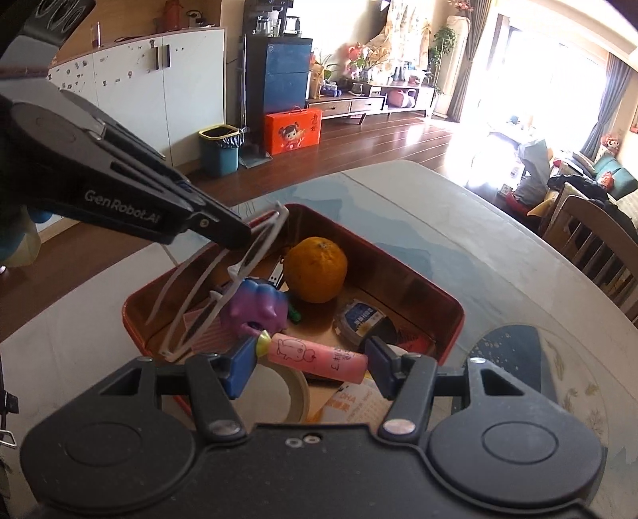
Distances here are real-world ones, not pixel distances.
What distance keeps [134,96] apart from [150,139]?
31.0 cm

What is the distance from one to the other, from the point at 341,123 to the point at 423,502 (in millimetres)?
3235

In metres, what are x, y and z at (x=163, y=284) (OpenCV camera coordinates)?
(-0.109, 0.008, 0.197)

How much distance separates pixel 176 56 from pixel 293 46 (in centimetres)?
87.1

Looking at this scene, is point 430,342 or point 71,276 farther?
point 71,276

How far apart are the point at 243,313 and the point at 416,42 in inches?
165.15

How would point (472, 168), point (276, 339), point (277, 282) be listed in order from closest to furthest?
1. point (276, 339)
2. point (277, 282)
3. point (472, 168)

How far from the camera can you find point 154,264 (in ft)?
0.922

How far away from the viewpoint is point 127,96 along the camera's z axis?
3.887 ft

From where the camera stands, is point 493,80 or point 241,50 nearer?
point 241,50

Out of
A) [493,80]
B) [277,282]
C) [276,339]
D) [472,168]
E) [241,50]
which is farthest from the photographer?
[493,80]

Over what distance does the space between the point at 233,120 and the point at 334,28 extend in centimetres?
145.9

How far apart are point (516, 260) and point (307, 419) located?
0.366 metres

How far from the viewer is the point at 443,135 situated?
10.616 ft

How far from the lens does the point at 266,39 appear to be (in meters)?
1.515

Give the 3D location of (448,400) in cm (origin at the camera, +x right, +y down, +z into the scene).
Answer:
(11.3, 10.5, 21.3)

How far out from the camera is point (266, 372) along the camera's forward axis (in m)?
0.192

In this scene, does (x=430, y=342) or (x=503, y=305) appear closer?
(x=430, y=342)

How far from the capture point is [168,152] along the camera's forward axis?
1.624m

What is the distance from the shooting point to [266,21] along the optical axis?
1.570m

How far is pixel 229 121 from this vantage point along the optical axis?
1925mm

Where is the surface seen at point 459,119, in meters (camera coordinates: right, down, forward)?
(2.268, -2.382, 3.738)

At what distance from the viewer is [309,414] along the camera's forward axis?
0.184 m
